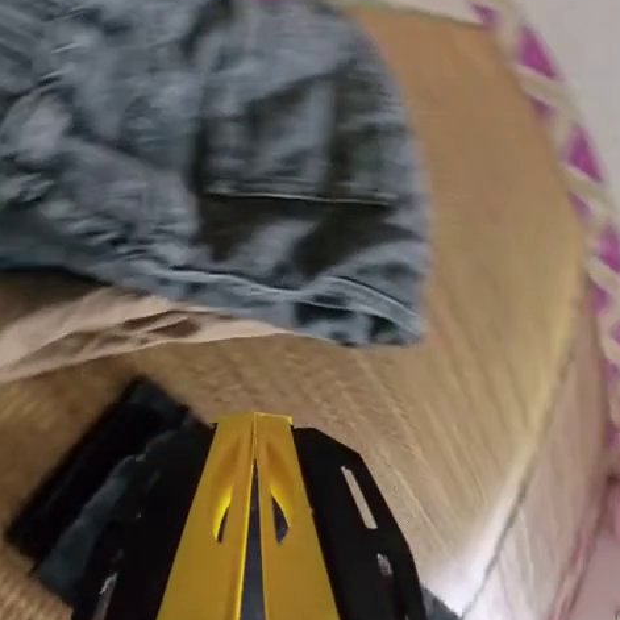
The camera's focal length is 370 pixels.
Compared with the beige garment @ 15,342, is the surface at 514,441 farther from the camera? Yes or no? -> Yes
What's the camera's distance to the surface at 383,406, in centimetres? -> 38.0 centimetres
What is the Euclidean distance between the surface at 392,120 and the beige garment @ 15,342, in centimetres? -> 28.2 centimetres
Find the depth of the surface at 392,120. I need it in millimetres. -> 263 millimetres
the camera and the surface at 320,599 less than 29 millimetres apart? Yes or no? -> No
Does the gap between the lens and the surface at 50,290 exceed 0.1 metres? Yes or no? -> Yes
